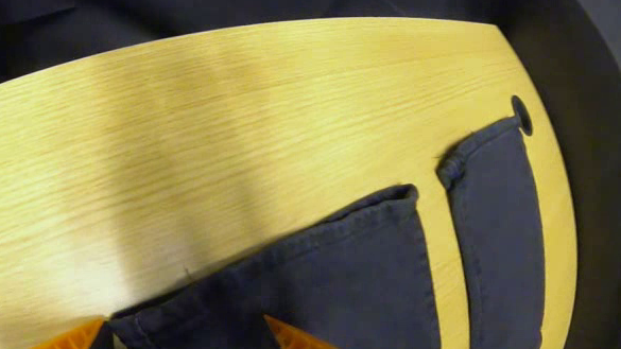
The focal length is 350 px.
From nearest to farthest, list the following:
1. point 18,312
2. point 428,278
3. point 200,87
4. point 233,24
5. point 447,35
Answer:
point 18,312
point 200,87
point 428,278
point 447,35
point 233,24

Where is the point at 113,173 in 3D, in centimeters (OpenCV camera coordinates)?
(-8.6, -0.1, 13.1)

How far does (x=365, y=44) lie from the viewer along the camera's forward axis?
0.217 meters

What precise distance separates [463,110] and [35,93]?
0.287 metres

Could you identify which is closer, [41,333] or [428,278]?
[41,333]

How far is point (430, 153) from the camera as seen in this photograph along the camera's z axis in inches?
8.60

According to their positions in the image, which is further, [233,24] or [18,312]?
[233,24]

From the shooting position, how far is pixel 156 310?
0.124 m

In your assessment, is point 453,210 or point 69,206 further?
point 453,210

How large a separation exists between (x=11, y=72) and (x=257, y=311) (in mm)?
869

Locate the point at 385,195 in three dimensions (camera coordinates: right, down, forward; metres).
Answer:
(0.045, 0.013, 0.195)

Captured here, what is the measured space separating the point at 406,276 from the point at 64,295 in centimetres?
18.3

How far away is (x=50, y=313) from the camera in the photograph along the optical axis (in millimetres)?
104

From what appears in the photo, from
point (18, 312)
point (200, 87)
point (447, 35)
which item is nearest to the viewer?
point (18, 312)

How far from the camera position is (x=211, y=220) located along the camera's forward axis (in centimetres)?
14.8

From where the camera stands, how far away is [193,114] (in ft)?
0.506

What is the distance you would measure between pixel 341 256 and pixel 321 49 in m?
0.135

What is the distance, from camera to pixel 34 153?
11.4cm

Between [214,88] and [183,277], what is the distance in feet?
0.348

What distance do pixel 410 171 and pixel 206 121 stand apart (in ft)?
0.411

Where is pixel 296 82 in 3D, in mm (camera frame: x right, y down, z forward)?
(-5, -58, 183)

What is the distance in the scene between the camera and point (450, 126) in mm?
237

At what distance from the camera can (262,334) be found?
13.6cm
